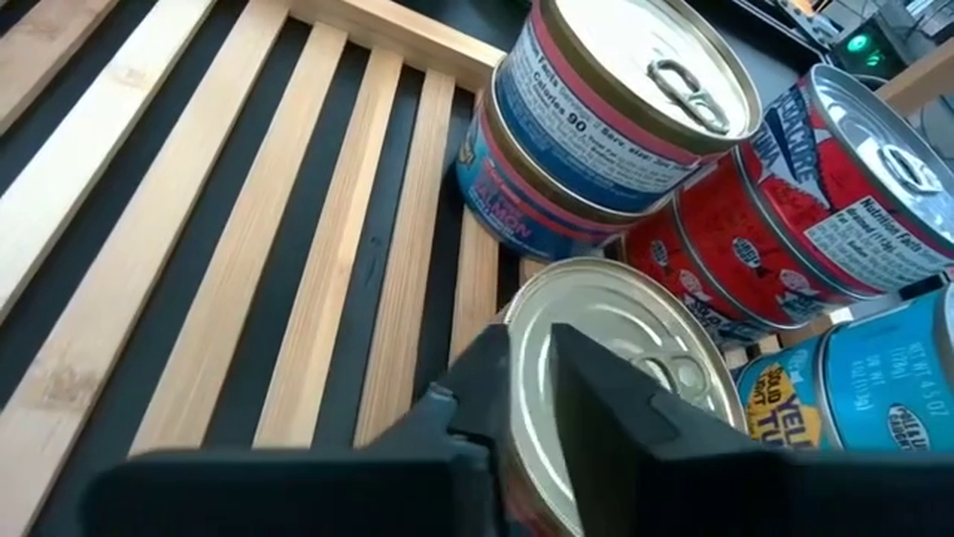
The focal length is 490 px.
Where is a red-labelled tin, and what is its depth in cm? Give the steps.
Pixel: (777, 290)
Endpoints: (720, 284), (780, 235)
Size in pixels = √((780 − 720)² + (284 − 235)²) = 77 px
Physical size ≈ 2.8 cm
Distance = focal length × physical size ÷ size in pixels = 490 × 2.8 ÷ 77 = 17.8 cm
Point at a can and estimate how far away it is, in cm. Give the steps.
Pixel: (853, 179)
Endpoints: (776, 100), (932, 275)
Size in pixels = √((932 − 776)² + (275 − 100)²) = 234 px
Physical size ≈ 7.5 cm
Distance = focal length × physical size ÷ size in pixels = 490 × 7.5 ÷ 234 = 15.7 cm
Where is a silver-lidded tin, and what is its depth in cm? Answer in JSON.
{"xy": [588, 291], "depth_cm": 14.7}
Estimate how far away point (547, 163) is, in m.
0.163
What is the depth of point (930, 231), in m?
0.143
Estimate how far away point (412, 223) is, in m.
0.189
